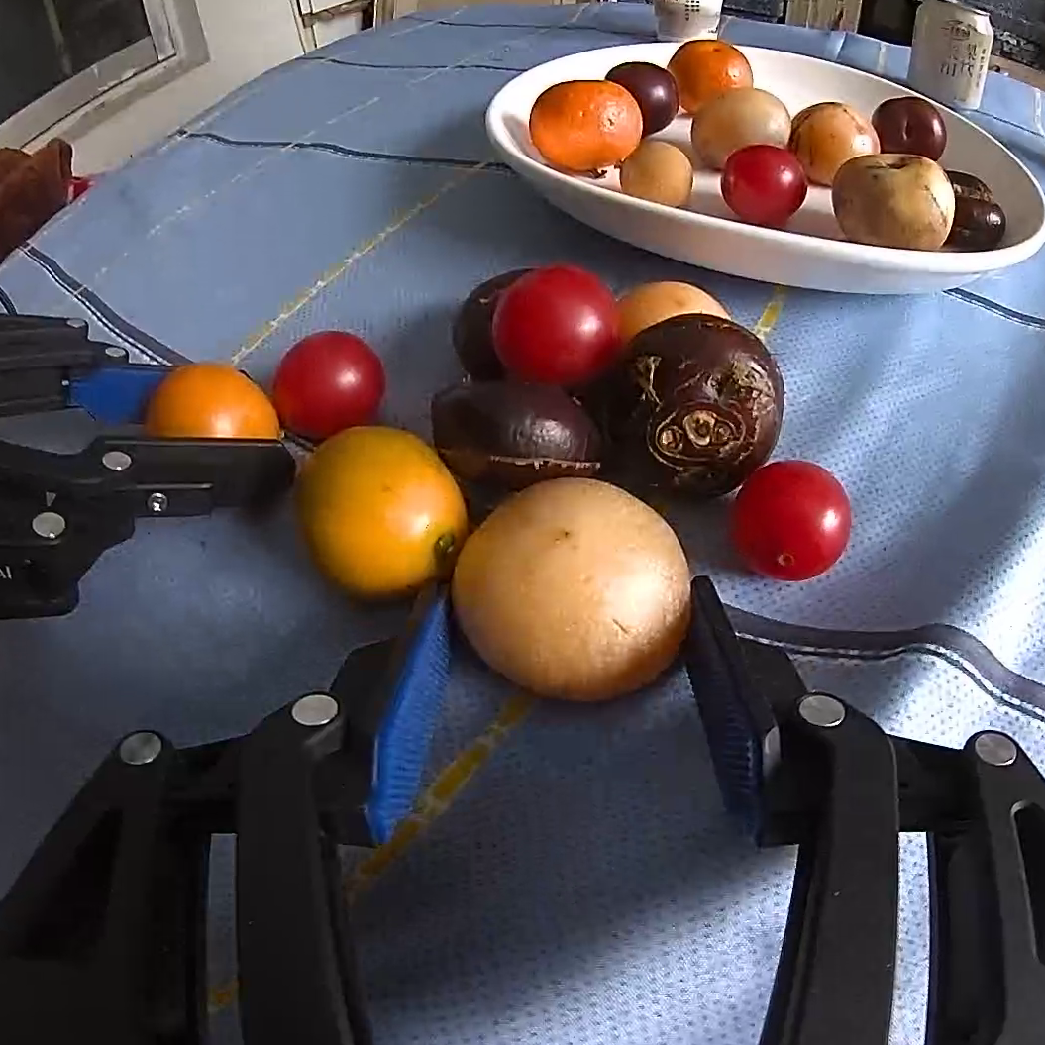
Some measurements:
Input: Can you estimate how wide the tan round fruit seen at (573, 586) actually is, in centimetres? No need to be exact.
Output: It's about 4 centimetres across.
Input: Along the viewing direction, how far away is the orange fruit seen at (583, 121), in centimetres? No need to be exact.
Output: Close to 21 centimetres.
